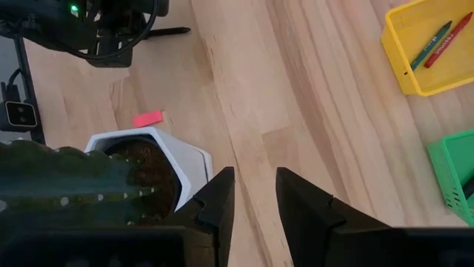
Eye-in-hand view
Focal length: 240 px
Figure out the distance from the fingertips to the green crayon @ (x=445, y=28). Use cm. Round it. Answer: approx. 38cm
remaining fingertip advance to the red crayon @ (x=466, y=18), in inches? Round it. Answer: approx. 10in
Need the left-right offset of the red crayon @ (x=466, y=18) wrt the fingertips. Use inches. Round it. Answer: right: 12in
